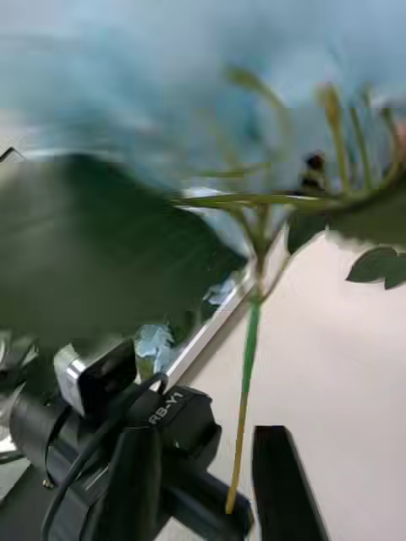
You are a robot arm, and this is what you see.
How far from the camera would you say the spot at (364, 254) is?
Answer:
47.5cm
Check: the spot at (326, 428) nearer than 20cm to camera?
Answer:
nope
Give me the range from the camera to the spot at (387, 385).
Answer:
36.2cm
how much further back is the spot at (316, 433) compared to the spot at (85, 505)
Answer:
19.4cm
